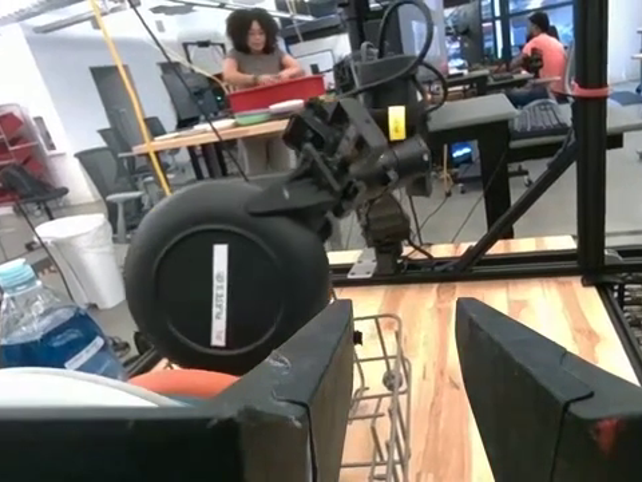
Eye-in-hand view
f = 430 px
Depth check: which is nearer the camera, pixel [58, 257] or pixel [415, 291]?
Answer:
The closer one is pixel [415, 291].
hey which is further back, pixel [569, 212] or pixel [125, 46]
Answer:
That would be pixel [125, 46].
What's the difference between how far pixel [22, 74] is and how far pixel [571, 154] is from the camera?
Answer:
3.91 metres, approximately.
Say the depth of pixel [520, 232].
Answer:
Around 2.73 metres.
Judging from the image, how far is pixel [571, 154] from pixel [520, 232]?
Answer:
The distance is about 2.27 metres.
